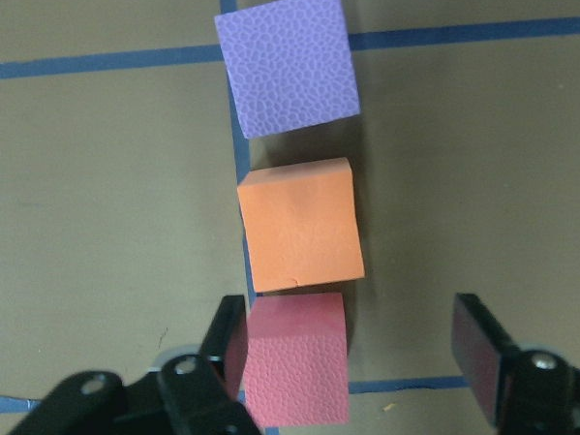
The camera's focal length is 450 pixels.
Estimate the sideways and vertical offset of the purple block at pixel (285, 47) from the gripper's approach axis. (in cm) 2.9cm left, then 9.8cm up
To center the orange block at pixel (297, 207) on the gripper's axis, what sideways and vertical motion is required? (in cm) 2.4cm left, then 1.9cm up
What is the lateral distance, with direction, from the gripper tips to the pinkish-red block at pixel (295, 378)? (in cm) 2.6cm left
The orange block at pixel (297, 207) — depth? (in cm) 23.8cm
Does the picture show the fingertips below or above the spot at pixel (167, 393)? above
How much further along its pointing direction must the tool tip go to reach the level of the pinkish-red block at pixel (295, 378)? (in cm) 8.5cm
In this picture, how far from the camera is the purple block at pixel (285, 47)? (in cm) 21.3cm
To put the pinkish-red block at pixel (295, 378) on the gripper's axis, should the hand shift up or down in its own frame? down
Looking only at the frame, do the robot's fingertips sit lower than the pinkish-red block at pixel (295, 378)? no
